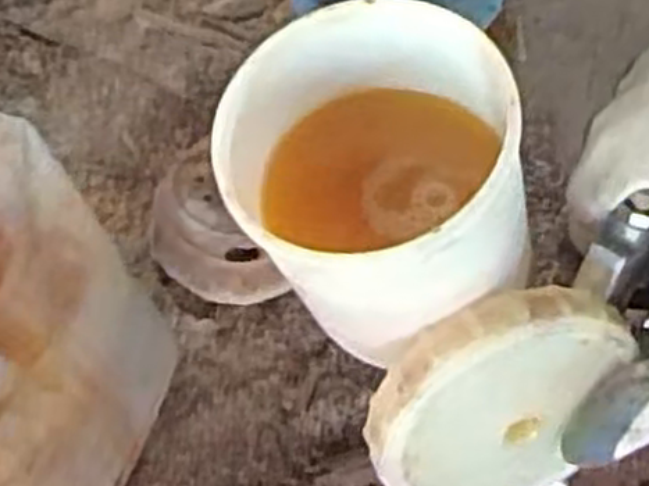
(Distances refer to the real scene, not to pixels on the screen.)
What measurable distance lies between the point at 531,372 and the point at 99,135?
1.948 ft

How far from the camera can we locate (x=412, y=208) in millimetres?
320

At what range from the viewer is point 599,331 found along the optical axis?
0.32 meters

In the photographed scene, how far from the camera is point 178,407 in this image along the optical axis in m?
0.72

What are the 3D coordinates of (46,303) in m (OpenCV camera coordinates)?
(-0.136, 0.030, 0.537)

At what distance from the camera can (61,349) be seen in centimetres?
53.6

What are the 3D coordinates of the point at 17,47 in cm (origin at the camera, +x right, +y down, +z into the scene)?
(-24.2, -15.4, 87.0)

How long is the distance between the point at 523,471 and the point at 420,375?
0.07 m

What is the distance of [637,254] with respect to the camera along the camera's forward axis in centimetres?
33.3

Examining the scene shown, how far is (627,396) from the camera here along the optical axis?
0.32m

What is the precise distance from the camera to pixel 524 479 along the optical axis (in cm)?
35.6

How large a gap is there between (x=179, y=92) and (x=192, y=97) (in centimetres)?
1.4

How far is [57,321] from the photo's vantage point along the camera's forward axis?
53.6cm

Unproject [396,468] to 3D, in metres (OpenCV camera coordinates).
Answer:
(0.023, 0.070, 0.330)

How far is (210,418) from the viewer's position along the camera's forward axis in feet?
2.36
